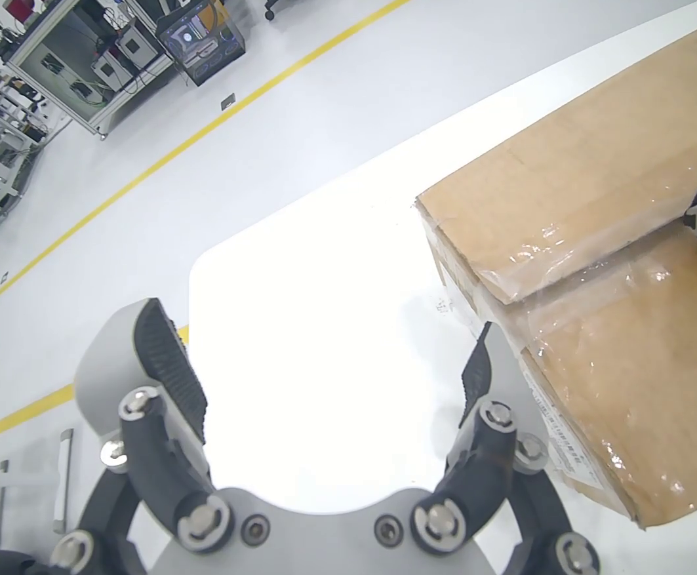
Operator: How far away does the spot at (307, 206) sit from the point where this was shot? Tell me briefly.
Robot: Somewhere near 535mm.
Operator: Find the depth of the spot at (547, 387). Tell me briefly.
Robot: Looks like 173mm.
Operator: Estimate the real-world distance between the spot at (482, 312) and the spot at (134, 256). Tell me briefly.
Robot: Approximately 2092mm.
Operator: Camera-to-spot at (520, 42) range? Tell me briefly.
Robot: 1355mm or so.
